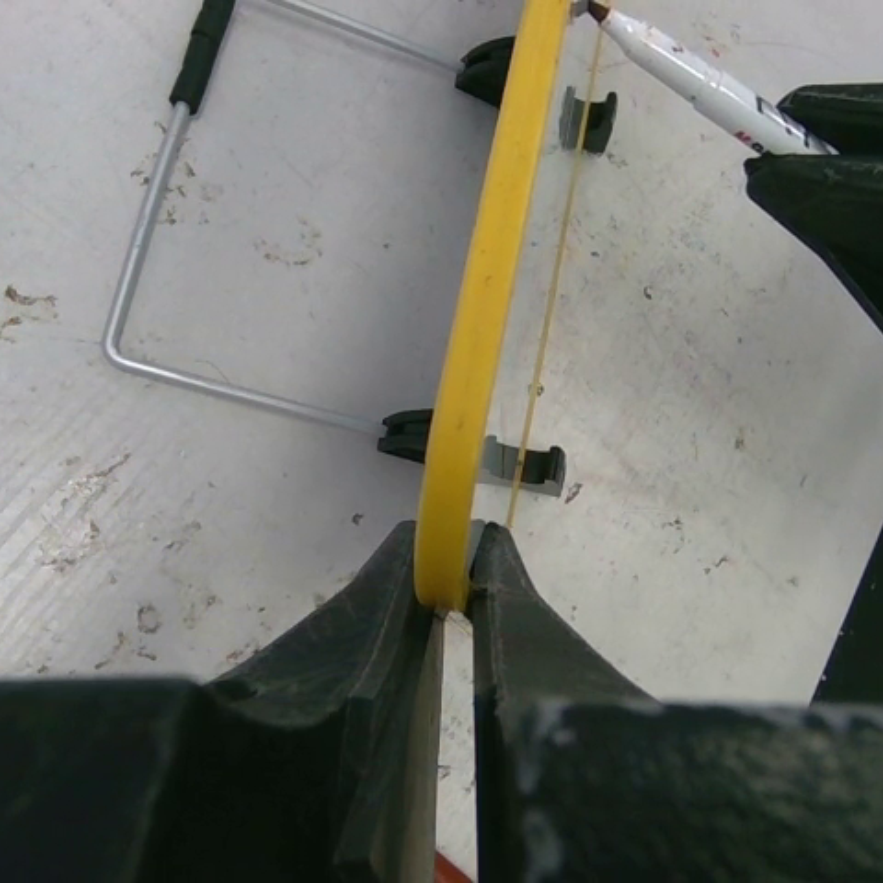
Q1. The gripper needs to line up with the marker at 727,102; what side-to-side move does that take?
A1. 5.9 centimetres to the right, more or less.

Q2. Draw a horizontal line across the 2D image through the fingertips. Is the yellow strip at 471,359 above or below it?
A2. In the 2D image, the yellow strip at 471,359 is above the fingertips.

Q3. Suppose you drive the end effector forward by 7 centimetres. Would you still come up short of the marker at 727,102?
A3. yes

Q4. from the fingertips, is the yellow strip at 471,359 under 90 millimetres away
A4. yes

